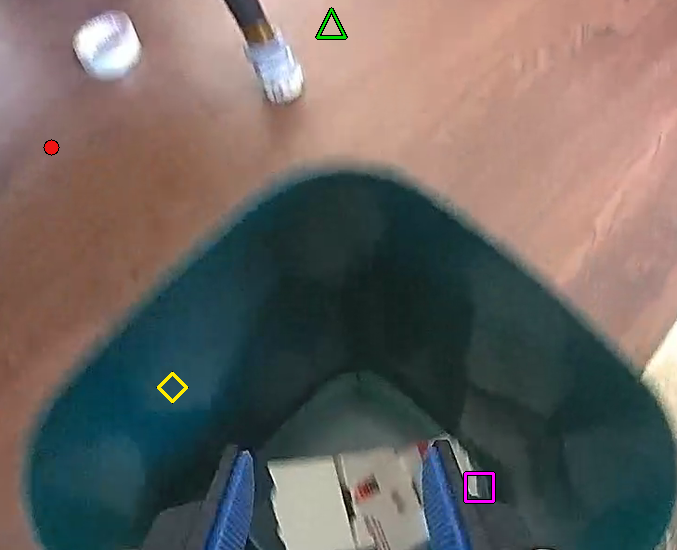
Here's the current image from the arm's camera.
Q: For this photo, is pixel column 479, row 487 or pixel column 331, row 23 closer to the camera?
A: pixel column 479, row 487
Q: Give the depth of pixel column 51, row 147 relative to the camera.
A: about 0.64 metres
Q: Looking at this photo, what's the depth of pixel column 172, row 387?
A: about 0.28 metres
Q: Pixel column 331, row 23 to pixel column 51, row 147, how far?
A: about 0.39 metres
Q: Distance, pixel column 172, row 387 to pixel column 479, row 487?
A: about 0.28 metres
